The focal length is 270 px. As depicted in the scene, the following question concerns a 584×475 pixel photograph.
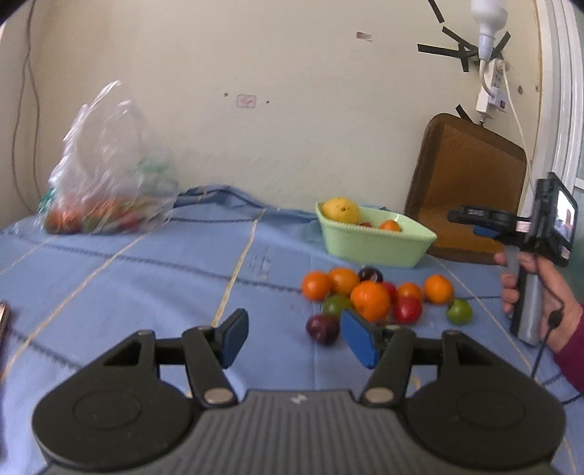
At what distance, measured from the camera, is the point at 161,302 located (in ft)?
0.723

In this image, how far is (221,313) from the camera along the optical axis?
22.5 cm

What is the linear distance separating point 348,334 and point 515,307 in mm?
249

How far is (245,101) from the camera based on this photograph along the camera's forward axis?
42.6 centimetres

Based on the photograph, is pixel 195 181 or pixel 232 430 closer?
pixel 232 430

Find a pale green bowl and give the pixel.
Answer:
(376, 247)

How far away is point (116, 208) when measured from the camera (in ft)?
1.100

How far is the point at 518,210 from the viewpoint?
574mm

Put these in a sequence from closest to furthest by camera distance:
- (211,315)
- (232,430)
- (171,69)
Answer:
(232,430), (211,315), (171,69)

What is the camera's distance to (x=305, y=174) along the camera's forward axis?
0.497 m

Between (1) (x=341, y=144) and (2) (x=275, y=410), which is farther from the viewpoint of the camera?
(1) (x=341, y=144)

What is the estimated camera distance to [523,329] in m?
0.217

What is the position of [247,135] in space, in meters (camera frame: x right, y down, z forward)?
(-0.094, -0.209, 0.455)

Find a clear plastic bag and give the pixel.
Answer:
[106, 175]

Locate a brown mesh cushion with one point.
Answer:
(471, 186)

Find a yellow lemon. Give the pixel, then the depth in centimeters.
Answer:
(341, 210), 42.8 centimeters

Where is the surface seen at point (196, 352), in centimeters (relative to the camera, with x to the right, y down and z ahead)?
(-3.3, 3.3, 7.9)

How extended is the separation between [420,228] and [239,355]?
344 mm

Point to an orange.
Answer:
(390,225)

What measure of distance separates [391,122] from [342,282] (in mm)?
365

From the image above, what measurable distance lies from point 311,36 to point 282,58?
0.236 ft

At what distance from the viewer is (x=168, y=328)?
194 millimetres
